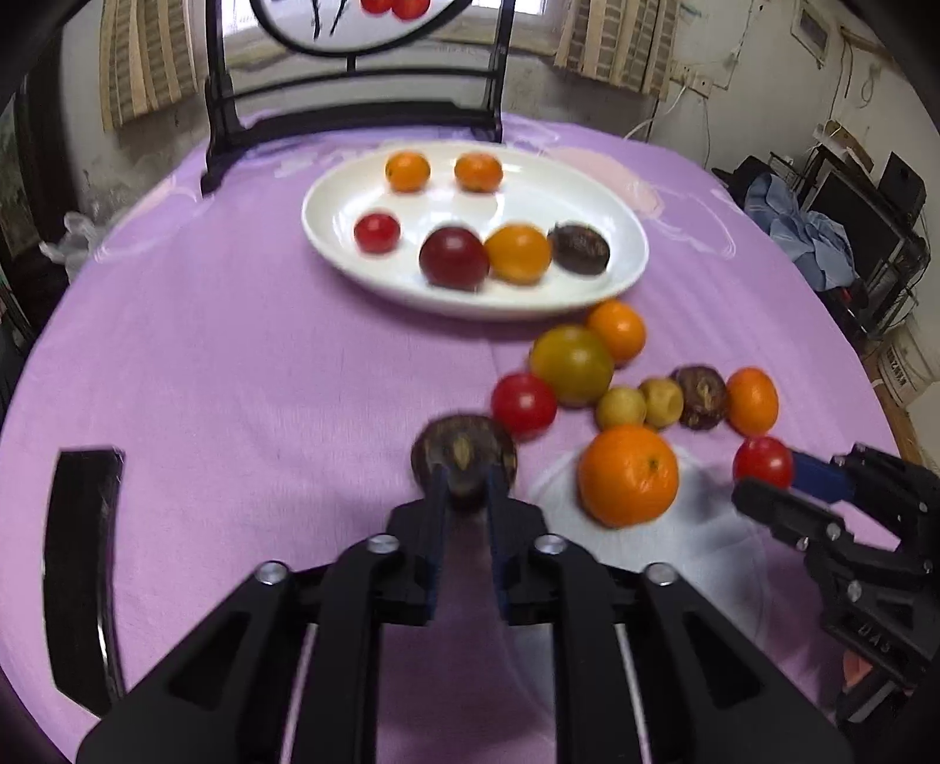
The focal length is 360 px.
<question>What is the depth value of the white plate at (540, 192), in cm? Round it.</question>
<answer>The camera is 30 cm from the white plate at (540, 192).</answer>
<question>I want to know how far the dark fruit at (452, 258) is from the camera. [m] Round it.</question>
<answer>Estimated at 0.18 m.</answer>
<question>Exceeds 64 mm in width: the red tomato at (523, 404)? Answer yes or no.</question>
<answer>no</answer>
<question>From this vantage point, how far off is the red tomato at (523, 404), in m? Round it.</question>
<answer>Roughly 0.15 m from the viewpoint.</answer>
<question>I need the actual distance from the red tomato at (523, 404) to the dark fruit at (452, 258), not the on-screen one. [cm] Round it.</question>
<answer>Roughly 9 cm.</answer>
